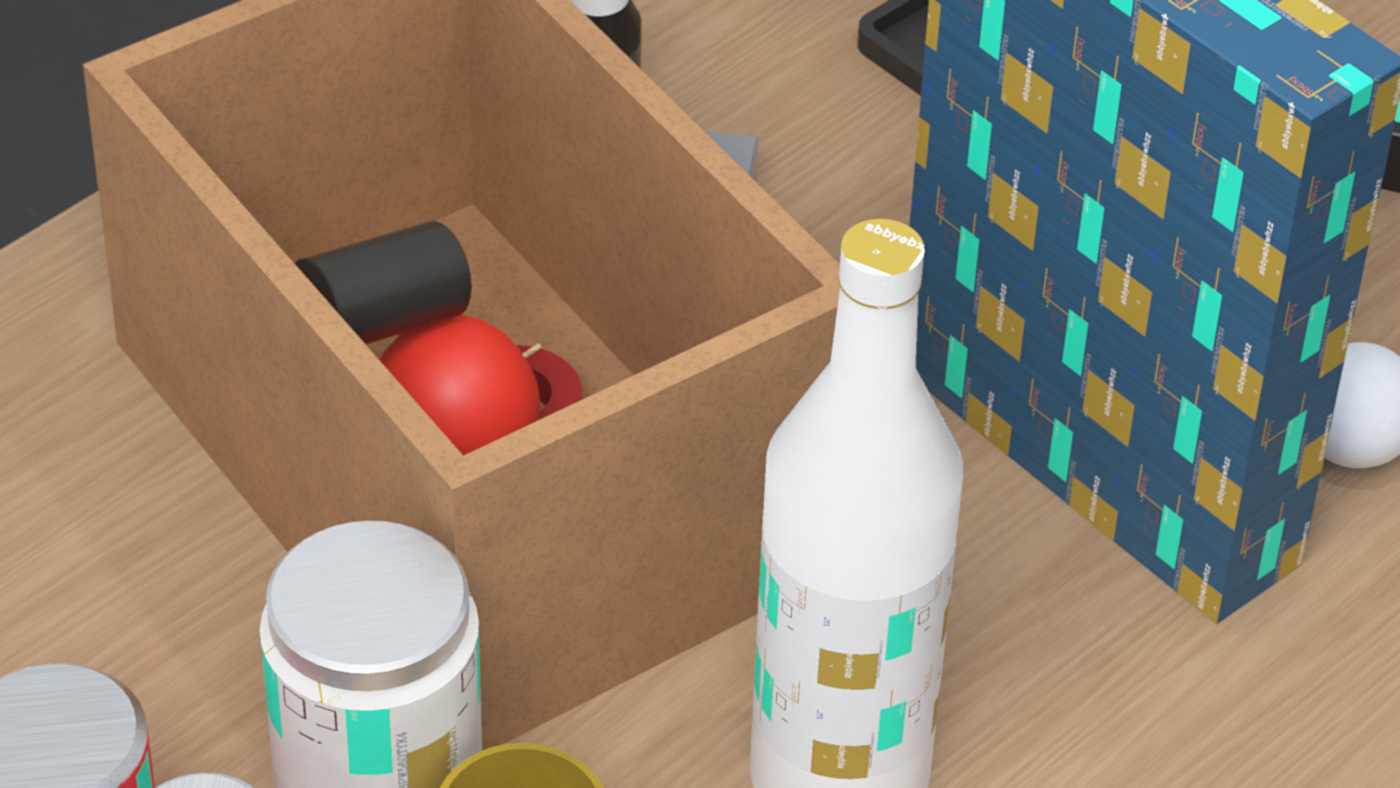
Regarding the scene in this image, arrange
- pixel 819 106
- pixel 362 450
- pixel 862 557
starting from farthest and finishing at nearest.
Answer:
pixel 819 106, pixel 362 450, pixel 862 557

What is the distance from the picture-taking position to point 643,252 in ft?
5.47

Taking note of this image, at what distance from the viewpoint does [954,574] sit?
1.65 metres

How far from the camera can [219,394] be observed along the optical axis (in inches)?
64.71

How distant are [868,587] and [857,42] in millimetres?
531

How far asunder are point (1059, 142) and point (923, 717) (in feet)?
0.81

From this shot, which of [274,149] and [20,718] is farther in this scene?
[274,149]

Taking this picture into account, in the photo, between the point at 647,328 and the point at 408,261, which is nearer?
the point at 408,261

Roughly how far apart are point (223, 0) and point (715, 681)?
186.1 centimetres

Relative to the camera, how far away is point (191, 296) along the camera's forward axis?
162.2 cm

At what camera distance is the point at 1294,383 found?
154.8cm

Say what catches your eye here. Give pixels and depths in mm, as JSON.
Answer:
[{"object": "cylinder", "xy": [394, 280], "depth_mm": 1588}, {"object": "jar", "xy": [370, 660], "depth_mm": 1425}]

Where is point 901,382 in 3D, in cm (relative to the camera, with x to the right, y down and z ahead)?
(7.5, -0.4, 139.3)

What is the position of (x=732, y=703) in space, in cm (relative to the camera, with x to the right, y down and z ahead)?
(1.4, 13.2, 159.8)

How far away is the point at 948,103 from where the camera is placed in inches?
63.34

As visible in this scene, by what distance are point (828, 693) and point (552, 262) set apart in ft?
1.14

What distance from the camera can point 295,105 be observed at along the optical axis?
5.554ft

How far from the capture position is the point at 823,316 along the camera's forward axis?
5.000 feet
